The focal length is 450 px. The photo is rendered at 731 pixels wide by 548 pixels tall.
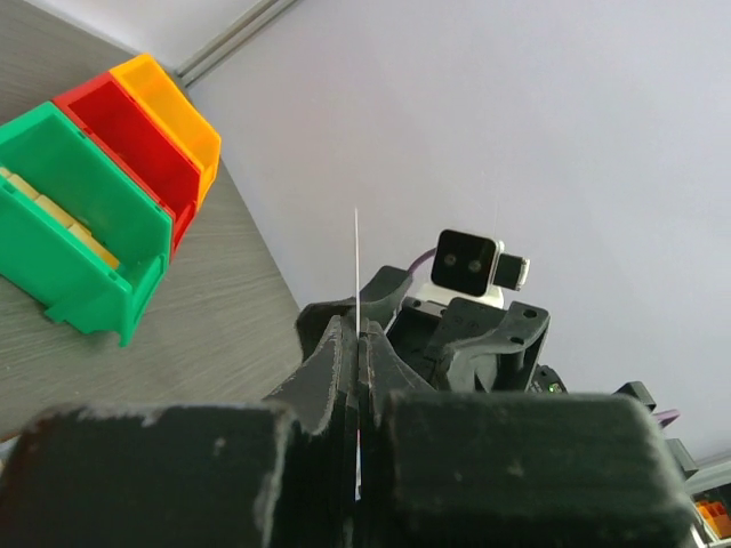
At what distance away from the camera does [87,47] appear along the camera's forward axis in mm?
604

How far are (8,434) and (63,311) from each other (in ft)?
0.328

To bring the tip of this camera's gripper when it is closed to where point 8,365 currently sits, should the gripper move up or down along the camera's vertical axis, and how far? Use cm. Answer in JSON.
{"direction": "down", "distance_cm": 4.7}

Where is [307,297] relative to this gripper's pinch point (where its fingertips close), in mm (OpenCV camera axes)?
(-104, 20, 673)

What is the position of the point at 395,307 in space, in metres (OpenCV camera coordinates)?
(0.018, 0.020, 0.285)

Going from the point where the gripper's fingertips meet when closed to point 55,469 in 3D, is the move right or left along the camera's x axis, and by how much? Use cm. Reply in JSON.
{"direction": "left", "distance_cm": 1.8}

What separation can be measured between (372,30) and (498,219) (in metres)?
0.385

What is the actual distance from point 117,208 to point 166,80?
24.9 cm

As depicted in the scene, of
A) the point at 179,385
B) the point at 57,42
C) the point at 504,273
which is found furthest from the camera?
the point at 57,42

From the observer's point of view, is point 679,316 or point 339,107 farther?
point 339,107

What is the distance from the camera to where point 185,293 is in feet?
1.769

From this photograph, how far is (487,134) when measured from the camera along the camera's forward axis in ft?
2.351

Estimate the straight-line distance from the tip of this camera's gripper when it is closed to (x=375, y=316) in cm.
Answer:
11.2

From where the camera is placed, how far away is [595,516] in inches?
1.16

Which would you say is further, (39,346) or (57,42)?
(57,42)

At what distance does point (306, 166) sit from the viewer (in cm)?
80.4

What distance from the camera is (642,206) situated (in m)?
0.659

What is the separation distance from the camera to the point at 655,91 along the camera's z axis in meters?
0.643

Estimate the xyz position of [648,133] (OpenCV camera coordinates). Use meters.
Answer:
(0.412, -0.210, 0.649)

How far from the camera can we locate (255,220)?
2.728 feet

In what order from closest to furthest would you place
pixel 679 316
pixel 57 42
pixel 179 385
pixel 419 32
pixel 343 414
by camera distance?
1. pixel 343 414
2. pixel 179 385
3. pixel 57 42
4. pixel 679 316
5. pixel 419 32

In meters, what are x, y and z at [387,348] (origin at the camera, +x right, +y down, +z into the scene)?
(0.005, 0.018, 0.113)

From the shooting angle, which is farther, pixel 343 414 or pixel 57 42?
pixel 57 42

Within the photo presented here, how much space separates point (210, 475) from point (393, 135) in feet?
2.537

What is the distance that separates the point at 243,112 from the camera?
0.831 meters

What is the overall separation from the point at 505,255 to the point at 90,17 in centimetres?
71.2

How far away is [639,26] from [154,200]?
0.699 metres
